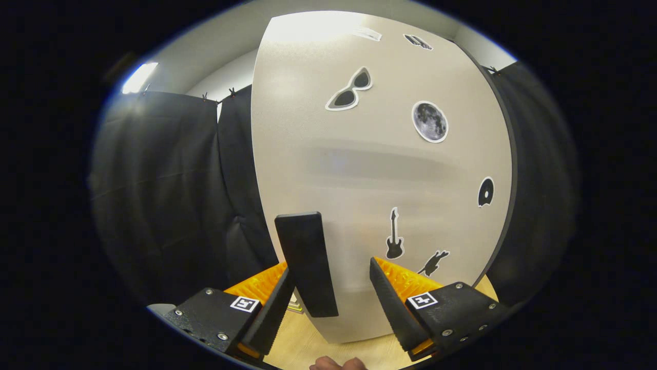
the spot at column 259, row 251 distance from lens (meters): 1.175
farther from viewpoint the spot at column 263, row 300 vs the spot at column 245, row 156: spot at column 245, row 156
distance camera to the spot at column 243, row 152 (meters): 1.047
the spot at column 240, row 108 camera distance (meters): 1.007
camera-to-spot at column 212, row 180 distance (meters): 1.063
